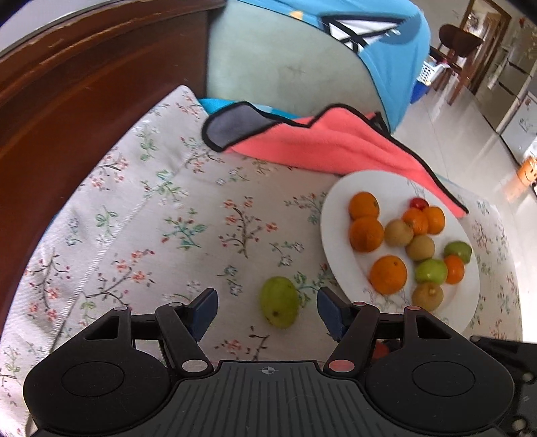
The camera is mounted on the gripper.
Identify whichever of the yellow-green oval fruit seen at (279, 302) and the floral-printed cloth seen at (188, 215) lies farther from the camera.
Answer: floral-printed cloth
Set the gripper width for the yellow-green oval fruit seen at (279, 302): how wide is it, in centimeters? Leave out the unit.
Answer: 3.0
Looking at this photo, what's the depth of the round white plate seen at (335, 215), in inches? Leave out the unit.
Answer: 9.1
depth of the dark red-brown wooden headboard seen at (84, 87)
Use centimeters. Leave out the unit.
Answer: 14.3
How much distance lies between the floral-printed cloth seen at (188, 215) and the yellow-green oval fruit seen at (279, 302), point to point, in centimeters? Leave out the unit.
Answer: 11.6
